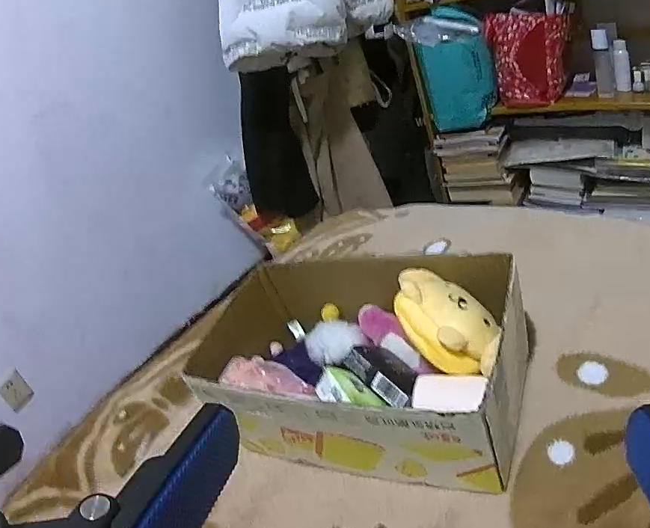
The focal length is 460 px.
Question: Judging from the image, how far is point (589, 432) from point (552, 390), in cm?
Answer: 5.4

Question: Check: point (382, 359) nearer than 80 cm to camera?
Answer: yes

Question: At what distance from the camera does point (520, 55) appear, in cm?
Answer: 98.2

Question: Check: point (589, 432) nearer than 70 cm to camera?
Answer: yes

